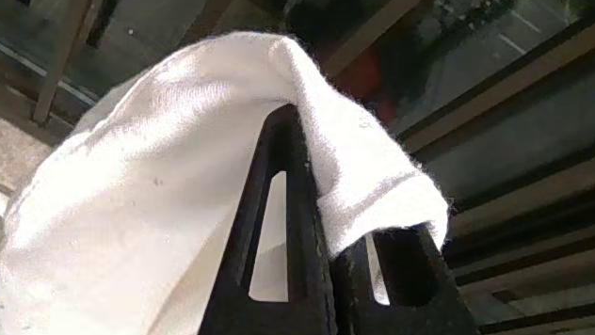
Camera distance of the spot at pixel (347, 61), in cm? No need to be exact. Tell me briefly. About 67 centimeters from the camera.
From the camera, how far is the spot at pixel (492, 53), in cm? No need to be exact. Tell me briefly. Roughly 60 centimeters from the viewpoint.
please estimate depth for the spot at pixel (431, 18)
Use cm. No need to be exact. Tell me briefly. Approximately 59 centimeters.
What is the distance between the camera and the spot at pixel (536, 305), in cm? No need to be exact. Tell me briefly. Looks like 94 centimeters.
